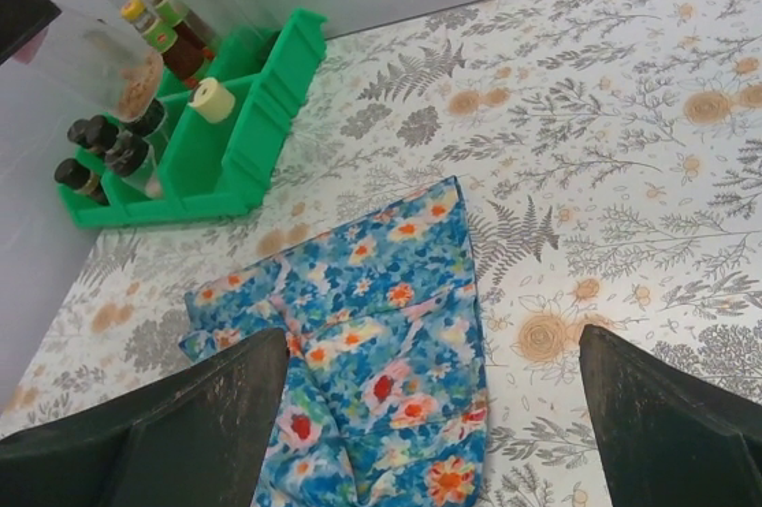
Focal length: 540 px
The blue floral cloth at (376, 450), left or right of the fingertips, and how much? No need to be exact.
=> 5 cm to the left
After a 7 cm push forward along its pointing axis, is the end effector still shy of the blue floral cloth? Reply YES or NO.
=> YES
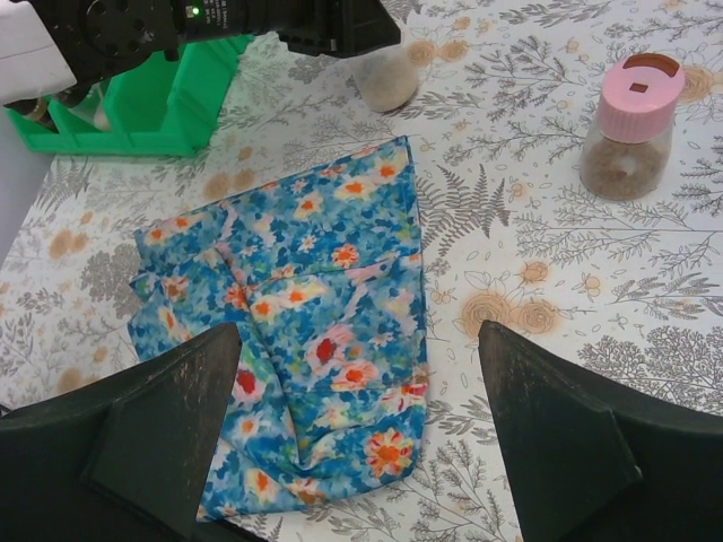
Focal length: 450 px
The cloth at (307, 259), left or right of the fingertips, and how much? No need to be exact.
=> 5 cm to the left
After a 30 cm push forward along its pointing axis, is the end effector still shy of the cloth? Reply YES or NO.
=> NO
